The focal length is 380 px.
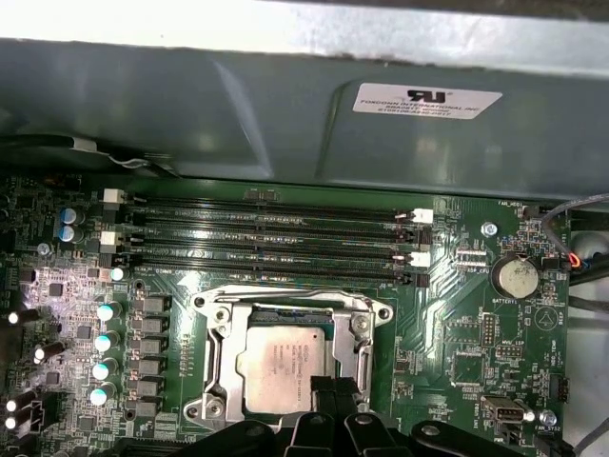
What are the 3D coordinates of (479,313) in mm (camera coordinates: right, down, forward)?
(90, 41, 193)

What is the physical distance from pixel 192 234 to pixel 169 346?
0.058 m

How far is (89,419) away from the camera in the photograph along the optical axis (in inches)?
7.46

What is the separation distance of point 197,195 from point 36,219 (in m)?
0.085

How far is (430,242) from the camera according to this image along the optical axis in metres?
0.182

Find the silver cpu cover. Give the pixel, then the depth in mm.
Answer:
(290,307), 187 mm

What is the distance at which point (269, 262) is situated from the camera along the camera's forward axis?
0.192m

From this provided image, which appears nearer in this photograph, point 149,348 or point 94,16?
point 94,16

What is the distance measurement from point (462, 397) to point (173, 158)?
0.614ft

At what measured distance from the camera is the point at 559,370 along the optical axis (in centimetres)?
19.3

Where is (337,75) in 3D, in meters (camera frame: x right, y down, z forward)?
(0.007, -0.031, 0.075)

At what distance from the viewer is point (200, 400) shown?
0.189 m

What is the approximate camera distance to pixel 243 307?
0.186 meters

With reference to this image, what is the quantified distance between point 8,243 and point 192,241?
0.311ft

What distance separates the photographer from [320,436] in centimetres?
9.5

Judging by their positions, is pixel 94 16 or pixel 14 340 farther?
pixel 14 340

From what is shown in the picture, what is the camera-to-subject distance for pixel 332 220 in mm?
193

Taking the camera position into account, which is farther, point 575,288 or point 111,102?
point 575,288
